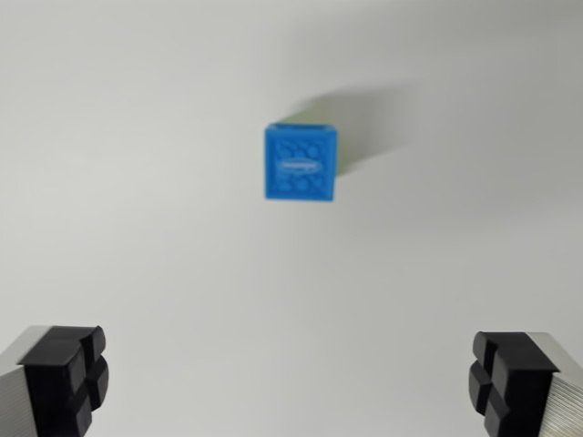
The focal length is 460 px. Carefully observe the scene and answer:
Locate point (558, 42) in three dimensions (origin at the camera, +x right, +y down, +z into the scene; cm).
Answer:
(23.4, -16.0, 41.8)

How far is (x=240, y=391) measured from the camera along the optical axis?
1.719 ft

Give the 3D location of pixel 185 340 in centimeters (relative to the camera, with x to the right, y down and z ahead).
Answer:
(-12.4, 13.1, 50.6)

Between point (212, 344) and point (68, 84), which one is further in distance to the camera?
point (212, 344)

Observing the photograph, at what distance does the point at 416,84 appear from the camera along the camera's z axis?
42.8 cm

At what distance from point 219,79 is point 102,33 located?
0.362 ft

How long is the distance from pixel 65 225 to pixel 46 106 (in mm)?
117

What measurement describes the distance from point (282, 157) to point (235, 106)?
0.390ft

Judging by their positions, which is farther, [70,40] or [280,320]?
[280,320]

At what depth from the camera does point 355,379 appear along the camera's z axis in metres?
0.518

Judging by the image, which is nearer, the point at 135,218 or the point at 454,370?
the point at 135,218

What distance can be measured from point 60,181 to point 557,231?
497 millimetres

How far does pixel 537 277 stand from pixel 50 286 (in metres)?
0.509

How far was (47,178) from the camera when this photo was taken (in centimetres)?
45.7

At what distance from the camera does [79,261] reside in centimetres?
48.2

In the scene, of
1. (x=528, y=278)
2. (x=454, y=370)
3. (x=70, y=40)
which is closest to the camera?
(x=70, y=40)

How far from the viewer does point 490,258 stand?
0.475m

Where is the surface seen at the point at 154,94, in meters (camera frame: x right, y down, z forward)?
(-0.135, -0.118, 0.433)

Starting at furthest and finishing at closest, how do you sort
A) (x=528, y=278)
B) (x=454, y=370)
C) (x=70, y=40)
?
(x=454, y=370), (x=528, y=278), (x=70, y=40)

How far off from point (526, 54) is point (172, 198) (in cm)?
35.9

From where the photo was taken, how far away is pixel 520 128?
1.440 ft

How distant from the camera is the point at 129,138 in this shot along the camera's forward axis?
445 millimetres

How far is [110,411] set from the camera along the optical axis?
0.533 metres
